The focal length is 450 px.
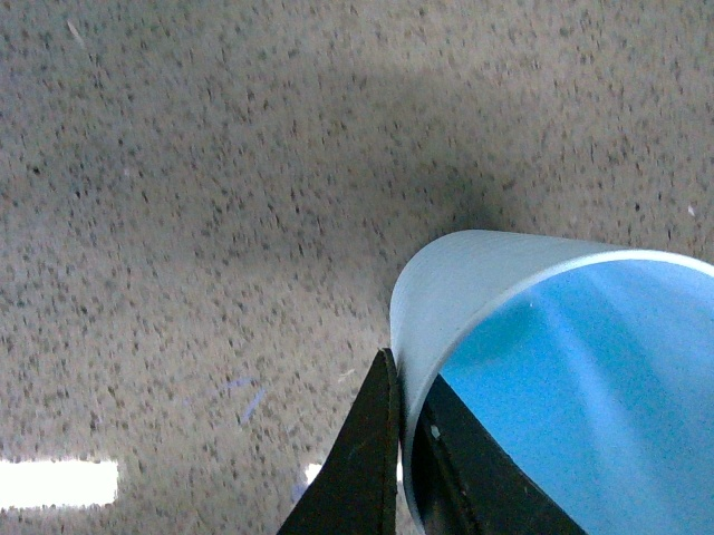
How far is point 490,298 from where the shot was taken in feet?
0.245

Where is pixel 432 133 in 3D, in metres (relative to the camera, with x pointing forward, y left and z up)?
(0.168, -0.029, 0.053)

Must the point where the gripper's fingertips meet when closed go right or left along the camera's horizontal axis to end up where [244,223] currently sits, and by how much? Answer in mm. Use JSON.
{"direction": "left", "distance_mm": 50}

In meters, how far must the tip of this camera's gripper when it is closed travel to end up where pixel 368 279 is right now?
0.070

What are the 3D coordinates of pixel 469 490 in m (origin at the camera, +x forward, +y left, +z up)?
(0.062, -0.016, -0.030)

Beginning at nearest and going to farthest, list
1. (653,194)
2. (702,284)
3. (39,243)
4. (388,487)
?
(388,487) < (702,284) < (39,243) < (653,194)

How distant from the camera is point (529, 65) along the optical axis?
6.72 inches

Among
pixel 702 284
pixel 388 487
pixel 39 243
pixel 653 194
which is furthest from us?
pixel 653 194

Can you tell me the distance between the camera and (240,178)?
162 mm

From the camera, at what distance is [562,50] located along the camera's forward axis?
17.1cm

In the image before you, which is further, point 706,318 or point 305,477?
point 305,477

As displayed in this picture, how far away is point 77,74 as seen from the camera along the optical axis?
155 millimetres

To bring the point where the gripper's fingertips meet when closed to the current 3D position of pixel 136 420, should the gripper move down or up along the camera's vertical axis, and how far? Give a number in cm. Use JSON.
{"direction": "down", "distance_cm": 3.3}

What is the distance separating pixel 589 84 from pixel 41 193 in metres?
0.208

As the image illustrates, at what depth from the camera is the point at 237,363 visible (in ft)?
0.543

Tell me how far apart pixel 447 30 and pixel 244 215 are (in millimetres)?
103

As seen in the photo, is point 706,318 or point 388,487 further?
point 706,318

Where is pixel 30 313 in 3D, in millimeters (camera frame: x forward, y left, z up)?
(157, 116, -14)

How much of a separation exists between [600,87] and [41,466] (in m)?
0.255

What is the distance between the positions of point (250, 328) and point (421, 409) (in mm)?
101

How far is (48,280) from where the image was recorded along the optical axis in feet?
0.516

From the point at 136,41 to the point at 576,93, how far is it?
6.50 inches

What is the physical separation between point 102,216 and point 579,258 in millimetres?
155

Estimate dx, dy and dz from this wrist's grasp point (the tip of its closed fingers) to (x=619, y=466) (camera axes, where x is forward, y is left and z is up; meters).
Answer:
(0.011, -0.059, -0.028)

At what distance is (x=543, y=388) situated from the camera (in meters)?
0.144

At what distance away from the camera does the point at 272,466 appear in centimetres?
16.9
